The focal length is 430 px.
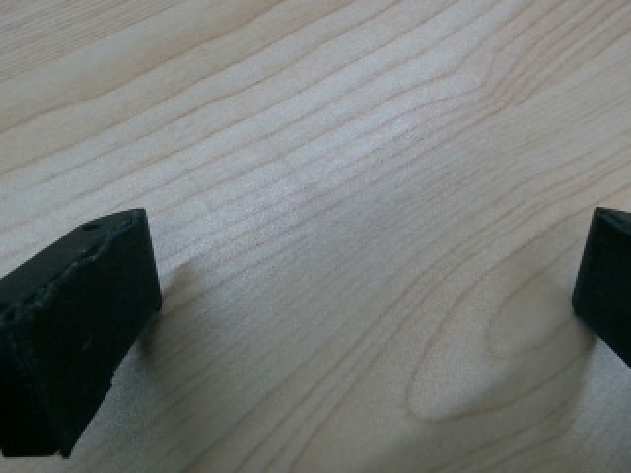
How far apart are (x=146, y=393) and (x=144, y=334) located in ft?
0.040

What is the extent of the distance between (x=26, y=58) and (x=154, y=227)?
68 millimetres

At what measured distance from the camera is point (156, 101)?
0.116 meters

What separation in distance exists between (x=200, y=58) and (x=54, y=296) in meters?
0.085

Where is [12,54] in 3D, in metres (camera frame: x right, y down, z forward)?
(-0.086, -0.052, 0.124)

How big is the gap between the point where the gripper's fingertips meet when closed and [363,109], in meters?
0.041

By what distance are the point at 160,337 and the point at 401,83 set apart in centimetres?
8.9

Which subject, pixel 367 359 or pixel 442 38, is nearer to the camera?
pixel 367 359

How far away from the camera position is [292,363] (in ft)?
0.296

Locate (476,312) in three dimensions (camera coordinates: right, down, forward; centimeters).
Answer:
(3.6, 1.7, 9.3)

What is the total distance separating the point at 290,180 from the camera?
10.6 cm

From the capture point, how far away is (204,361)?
91 mm

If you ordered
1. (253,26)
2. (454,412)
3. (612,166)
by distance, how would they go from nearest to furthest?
(454,412) → (612,166) → (253,26)

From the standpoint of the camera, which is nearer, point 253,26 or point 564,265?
point 564,265

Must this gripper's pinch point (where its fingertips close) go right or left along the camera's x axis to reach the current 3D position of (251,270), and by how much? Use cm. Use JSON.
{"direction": "left", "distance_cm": 3.0}

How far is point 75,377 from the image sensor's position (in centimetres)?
6.3

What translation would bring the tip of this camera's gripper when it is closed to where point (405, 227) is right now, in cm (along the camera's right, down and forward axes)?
(0.5, -0.9, -1.1)

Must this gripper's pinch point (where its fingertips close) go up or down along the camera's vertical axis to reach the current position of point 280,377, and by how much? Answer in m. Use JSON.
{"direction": "down", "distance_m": 0.023}

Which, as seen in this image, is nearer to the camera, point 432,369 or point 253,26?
point 432,369

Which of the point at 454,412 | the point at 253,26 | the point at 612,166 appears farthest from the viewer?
the point at 253,26

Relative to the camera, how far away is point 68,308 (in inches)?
2.45

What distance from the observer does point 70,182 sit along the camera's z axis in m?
0.108

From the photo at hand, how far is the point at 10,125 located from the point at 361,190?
93 millimetres

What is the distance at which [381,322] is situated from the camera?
0.093 meters

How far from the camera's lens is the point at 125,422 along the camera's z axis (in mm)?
87

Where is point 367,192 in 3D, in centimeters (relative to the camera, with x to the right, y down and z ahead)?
(1.3, -1.1, 10.4)

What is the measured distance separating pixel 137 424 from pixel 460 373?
0.067 m
